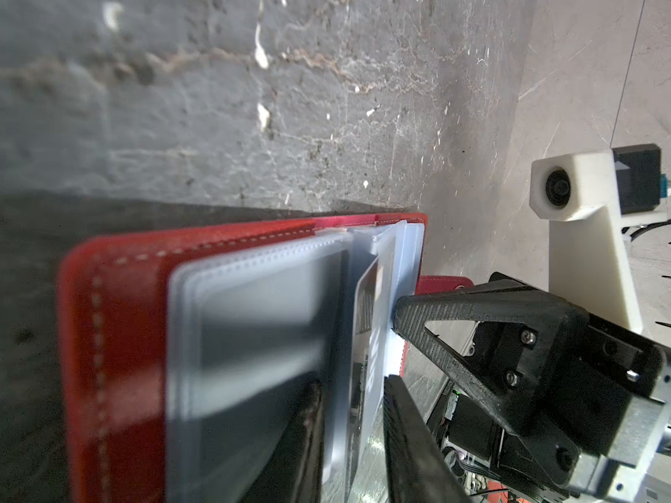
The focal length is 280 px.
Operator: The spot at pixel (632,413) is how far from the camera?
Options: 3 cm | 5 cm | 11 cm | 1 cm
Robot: 11 cm
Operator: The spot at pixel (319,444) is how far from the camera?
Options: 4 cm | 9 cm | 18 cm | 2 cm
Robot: 9 cm
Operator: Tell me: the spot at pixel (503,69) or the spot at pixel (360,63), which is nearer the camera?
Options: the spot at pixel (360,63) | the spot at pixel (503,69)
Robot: the spot at pixel (360,63)
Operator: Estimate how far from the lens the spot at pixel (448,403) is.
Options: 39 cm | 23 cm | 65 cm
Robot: 39 cm
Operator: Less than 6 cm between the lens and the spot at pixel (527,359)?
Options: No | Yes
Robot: No
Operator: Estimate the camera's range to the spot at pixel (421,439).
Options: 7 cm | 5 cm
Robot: 7 cm
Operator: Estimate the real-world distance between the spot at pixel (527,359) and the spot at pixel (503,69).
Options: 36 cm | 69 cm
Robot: 36 cm
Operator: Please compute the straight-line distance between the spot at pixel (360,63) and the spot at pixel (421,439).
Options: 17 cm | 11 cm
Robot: 11 cm
